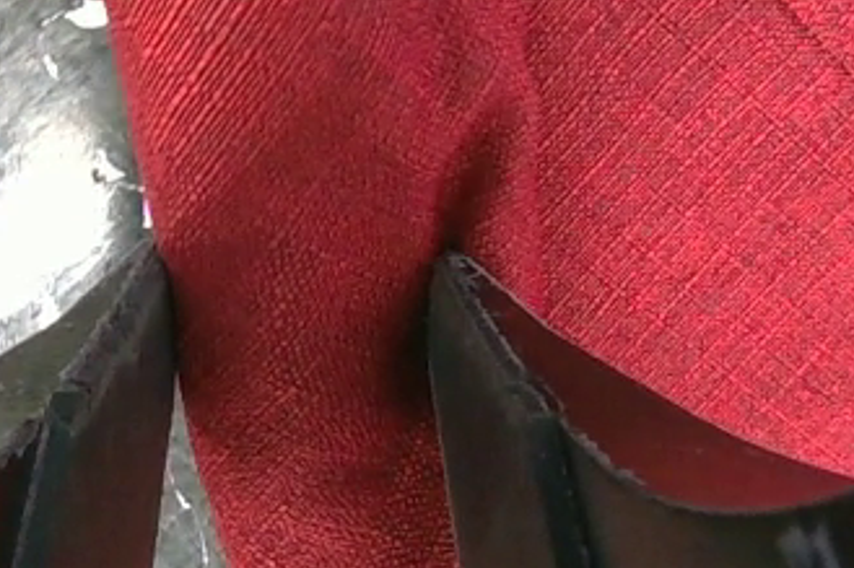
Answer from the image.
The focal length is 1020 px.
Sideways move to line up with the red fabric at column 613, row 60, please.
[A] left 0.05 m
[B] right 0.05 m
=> B
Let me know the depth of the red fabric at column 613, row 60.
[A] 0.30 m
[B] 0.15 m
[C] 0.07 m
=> B
